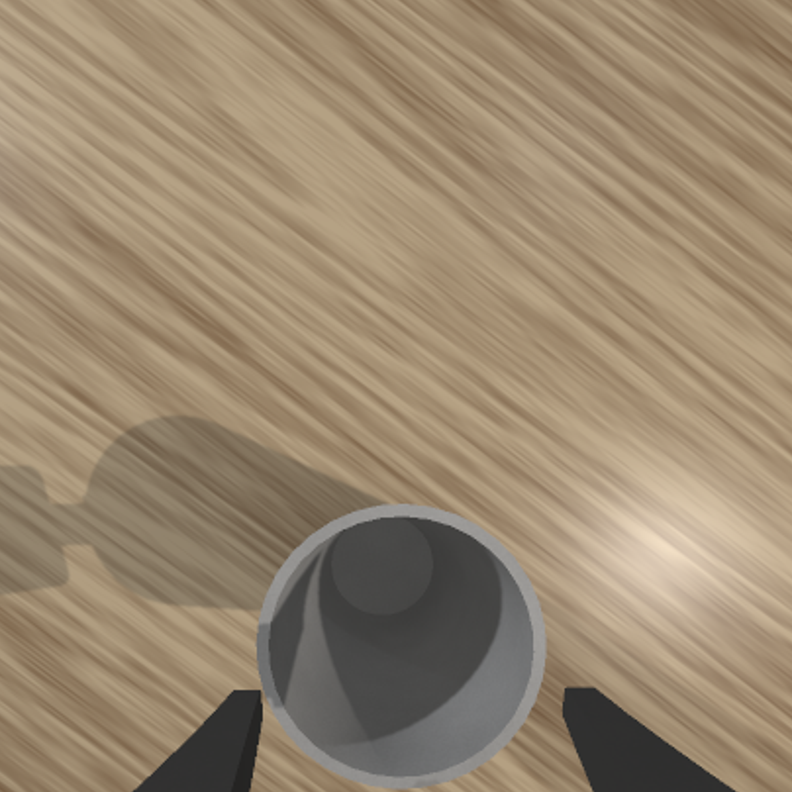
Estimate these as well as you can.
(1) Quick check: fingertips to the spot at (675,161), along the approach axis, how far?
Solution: The spot at (675,161) lies ahead of the gripper tips, along the gripper axis, by 0.174 m.
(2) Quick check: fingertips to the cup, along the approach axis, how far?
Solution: The cup lies ahead of the gripper tips, along the gripper axis, by 0.086 m.
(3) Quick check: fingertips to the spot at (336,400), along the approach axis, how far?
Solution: The spot at (336,400) lies ahead of the gripper tips, along the gripper axis, by 0.147 m.
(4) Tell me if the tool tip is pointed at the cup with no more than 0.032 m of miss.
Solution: no
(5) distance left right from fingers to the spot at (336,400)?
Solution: The lateral move that lines the hand up with the spot at (336,400) is 0.020 m left.
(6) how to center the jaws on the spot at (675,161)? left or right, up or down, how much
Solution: You point straight at the spot at (675,161) after moving 0.119 m right and 0.128 m up.
